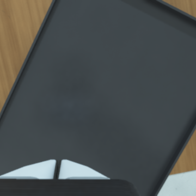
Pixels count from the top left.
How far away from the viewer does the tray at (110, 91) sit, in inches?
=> About 9.3in.
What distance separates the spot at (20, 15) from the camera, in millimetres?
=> Depth: 221mm.
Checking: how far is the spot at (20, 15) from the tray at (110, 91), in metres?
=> Somewhere around 0.120m.
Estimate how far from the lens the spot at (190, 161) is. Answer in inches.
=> The camera is 10.1in from the spot at (190, 161).
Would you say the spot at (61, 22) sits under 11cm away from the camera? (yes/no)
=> no
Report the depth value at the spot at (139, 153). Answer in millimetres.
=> The depth is 247mm.
